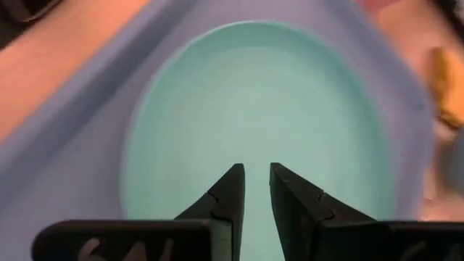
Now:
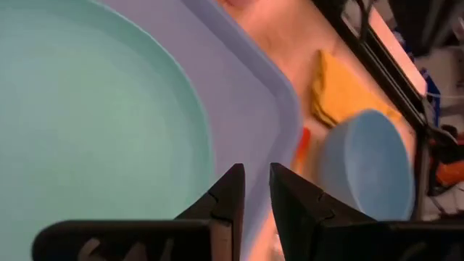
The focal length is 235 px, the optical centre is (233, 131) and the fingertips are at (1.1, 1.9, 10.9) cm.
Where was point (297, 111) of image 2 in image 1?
[429, 117]
